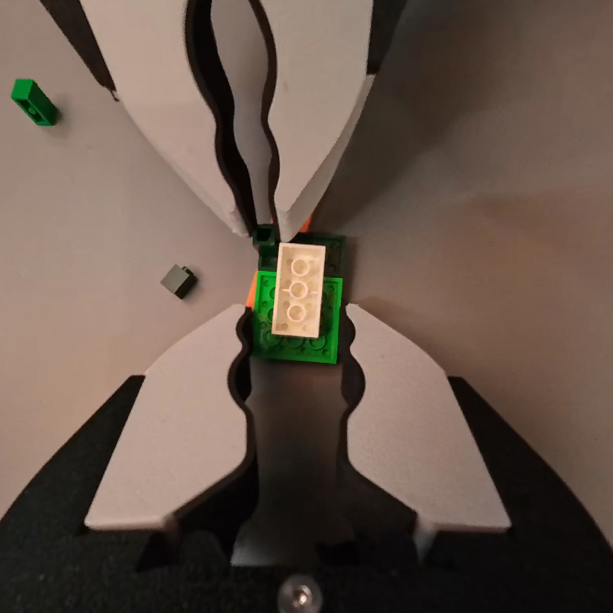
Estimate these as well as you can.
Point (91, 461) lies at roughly seven centimetres from the camera.
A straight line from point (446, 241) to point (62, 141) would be eighteen centimetres long.
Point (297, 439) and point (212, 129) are ten centimetres apart.
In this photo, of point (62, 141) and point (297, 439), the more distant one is point (62, 141).
